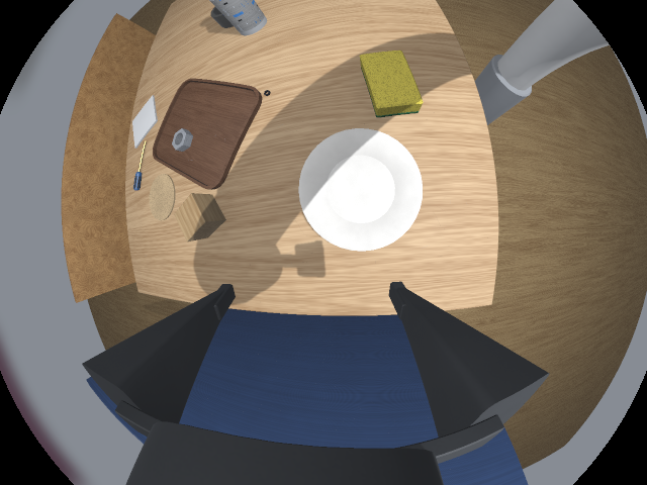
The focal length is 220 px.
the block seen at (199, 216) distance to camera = 287 millimeters
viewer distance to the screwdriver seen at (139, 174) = 367 millimeters
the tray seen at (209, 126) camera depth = 321 millimeters
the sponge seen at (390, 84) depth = 226 millimeters
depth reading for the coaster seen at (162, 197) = 365 millimeters
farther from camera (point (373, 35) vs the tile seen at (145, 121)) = The tile seen at (145, 121)
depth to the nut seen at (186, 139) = 319 millimeters
